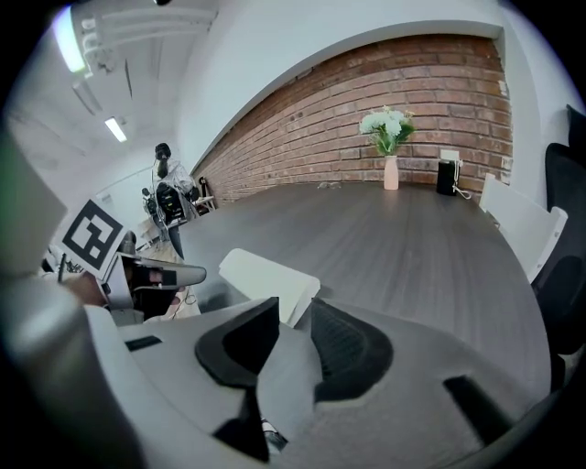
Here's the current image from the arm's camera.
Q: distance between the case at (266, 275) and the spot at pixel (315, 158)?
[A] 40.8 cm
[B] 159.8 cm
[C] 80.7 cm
C
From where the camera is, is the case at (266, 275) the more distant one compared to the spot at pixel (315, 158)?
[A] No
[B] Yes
A
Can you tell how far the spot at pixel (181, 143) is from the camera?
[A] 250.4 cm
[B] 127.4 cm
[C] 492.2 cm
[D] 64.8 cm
A
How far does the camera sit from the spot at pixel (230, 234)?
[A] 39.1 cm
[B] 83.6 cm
A
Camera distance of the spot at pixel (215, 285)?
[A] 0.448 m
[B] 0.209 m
B
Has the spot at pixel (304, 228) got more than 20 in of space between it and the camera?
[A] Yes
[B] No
B
